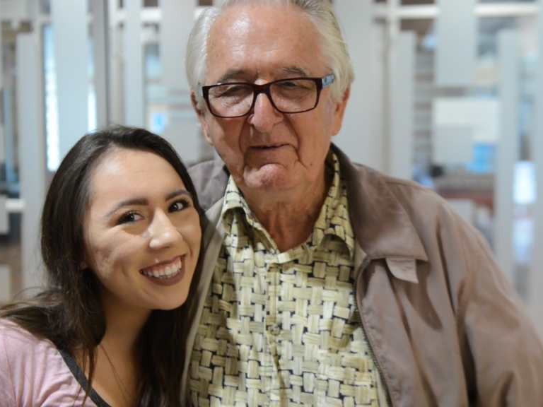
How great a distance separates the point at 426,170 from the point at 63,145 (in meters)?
1.69

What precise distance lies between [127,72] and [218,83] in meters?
1.34

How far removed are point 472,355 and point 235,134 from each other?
79 centimetres

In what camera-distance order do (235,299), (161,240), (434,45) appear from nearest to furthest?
1. (161,240)
2. (235,299)
3. (434,45)

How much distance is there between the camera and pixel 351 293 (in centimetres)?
126

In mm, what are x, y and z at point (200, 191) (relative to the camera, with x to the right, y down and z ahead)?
(-208, -34, 1445)

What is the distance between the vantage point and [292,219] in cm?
134

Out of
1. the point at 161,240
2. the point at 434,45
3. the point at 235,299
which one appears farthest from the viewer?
the point at 434,45

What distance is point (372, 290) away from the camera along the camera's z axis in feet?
4.00

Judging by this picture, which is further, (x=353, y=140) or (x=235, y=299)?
(x=353, y=140)

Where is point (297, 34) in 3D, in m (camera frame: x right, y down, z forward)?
(0.06, -0.39, 1.16)

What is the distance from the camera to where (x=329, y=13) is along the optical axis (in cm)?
123

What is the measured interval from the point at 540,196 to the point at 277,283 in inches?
60.2

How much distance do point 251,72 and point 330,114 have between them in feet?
0.79

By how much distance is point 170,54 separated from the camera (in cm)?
226

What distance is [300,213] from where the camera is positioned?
133 centimetres

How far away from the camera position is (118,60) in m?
2.36

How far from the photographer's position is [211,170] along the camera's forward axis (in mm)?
1513

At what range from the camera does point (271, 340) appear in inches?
48.5

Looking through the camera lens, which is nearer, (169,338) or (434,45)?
(169,338)

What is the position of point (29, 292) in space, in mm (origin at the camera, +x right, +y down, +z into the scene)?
(-1052, 385, 2127)

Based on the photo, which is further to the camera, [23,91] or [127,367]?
[23,91]

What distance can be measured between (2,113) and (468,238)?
2120 mm
